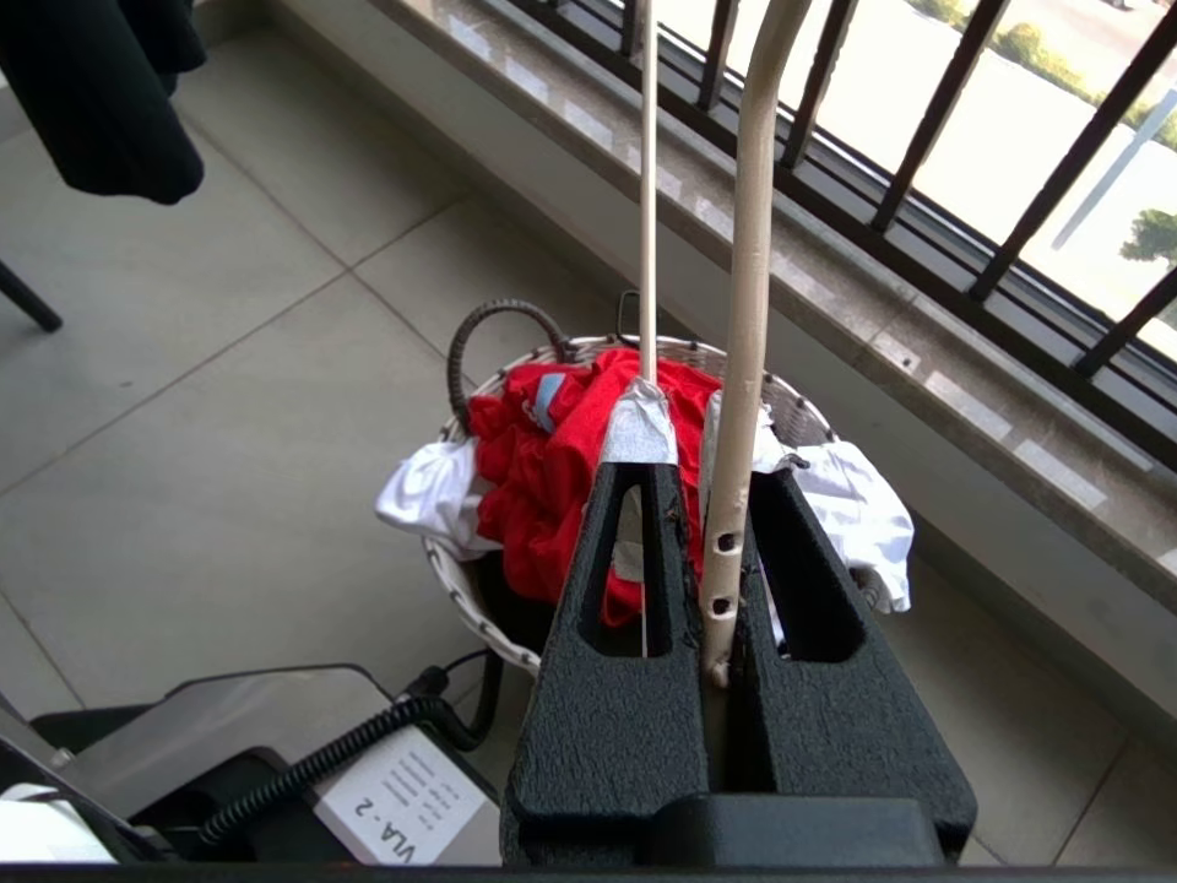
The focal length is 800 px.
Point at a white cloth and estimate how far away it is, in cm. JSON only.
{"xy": [427, 504], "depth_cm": 65.5}
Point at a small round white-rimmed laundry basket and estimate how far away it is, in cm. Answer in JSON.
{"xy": [803, 427], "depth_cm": 73.9}
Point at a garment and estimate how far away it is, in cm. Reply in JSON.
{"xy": [90, 53], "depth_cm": 48.3}
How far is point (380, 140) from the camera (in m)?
1.312
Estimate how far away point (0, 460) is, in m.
1.012
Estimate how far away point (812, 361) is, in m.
0.922
